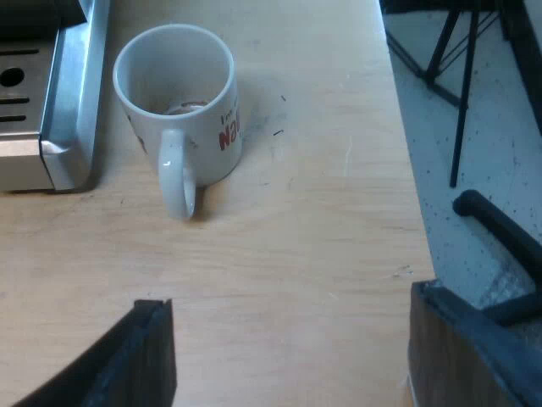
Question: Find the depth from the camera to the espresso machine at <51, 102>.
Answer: It's roughly 0.390 metres from the lens.

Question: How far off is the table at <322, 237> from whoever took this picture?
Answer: Somewhere near 0.406 metres.

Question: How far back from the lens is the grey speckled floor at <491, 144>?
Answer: Looks like 1.343 metres.

